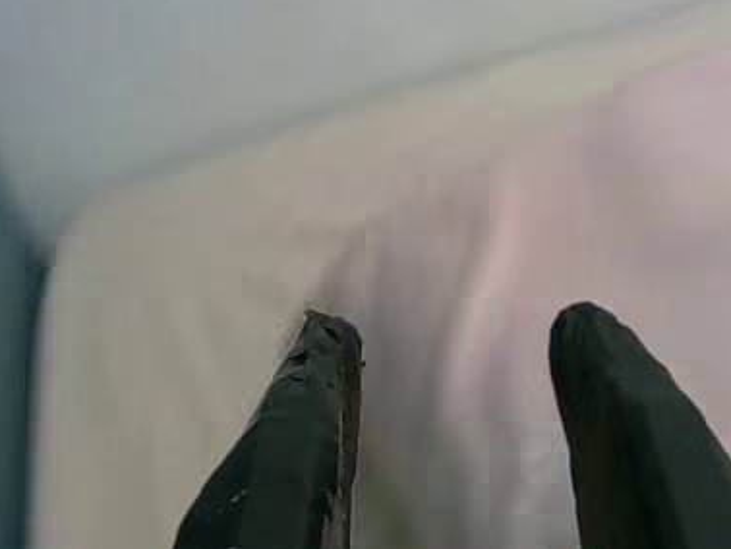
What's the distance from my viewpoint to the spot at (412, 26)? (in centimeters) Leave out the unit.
82.9
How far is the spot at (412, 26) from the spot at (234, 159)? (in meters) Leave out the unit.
0.236
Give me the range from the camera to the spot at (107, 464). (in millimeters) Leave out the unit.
497
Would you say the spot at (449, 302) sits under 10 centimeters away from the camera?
Nope.
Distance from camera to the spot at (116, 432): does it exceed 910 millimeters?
Nope.
